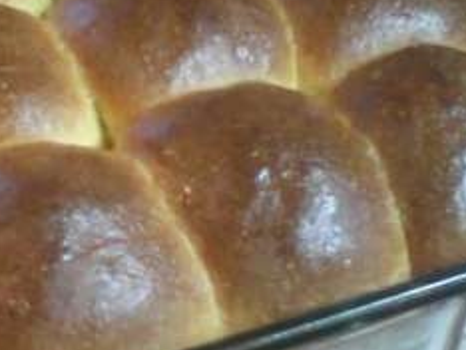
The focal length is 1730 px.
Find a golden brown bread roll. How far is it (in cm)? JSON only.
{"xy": [273, 199], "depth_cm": 37.8}
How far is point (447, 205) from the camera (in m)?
0.388
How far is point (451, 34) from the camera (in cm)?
43.2
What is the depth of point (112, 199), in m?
0.376
